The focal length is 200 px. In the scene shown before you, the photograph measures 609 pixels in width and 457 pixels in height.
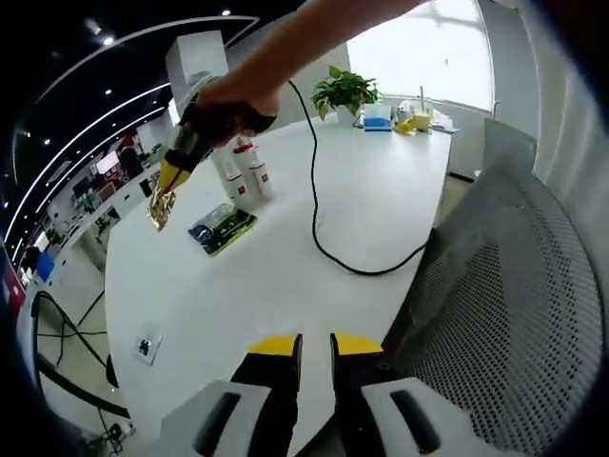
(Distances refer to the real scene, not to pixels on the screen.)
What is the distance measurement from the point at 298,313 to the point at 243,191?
0.889 feet

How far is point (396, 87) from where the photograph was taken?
1.68 meters

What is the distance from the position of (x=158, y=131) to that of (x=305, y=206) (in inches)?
253.76

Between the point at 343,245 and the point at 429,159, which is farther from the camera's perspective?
the point at 429,159

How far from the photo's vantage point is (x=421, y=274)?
0.23 meters

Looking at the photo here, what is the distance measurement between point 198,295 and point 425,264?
0.32 m

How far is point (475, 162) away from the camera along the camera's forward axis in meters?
1.60

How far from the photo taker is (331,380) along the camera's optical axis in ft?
0.50

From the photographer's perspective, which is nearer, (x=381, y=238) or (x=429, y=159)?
(x=381, y=238)

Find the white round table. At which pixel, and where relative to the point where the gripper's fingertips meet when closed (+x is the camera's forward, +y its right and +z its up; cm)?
[285, 276], offset (13.2, -3.3, 0.4)

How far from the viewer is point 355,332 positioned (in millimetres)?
186

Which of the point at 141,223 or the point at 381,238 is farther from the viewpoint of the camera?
the point at 141,223

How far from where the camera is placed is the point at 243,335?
0.20m

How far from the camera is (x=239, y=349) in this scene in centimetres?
18.5

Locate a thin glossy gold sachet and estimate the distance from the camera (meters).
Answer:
[158,211], 0.221 meters

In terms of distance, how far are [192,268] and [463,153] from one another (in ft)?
8.36

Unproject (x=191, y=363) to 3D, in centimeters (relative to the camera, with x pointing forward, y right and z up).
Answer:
(17.1, -14.3, -14.3)

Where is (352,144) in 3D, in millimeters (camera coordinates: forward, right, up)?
(665, 142, 352)

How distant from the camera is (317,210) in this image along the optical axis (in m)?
0.36
